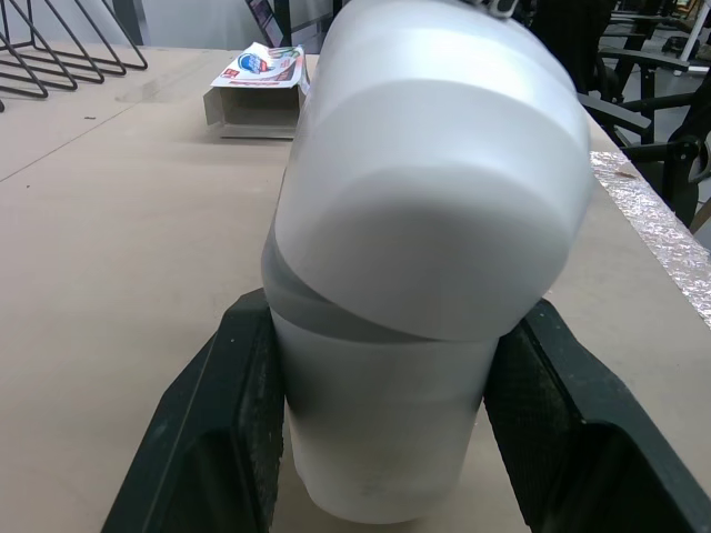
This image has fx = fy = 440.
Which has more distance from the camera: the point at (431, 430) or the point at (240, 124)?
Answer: Looks like the point at (240, 124).
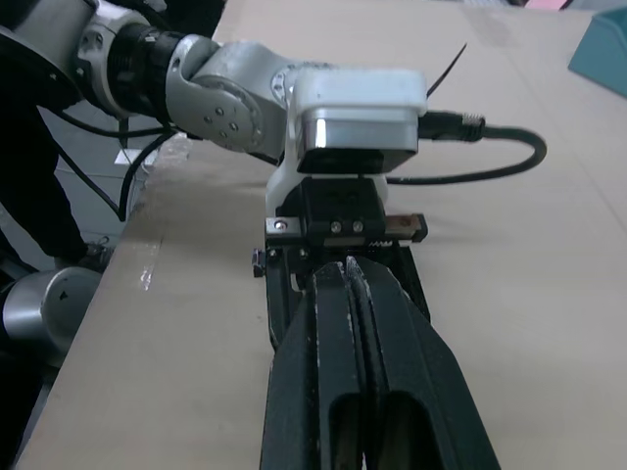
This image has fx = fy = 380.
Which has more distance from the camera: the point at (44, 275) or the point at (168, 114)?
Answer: Looks like the point at (44, 275).
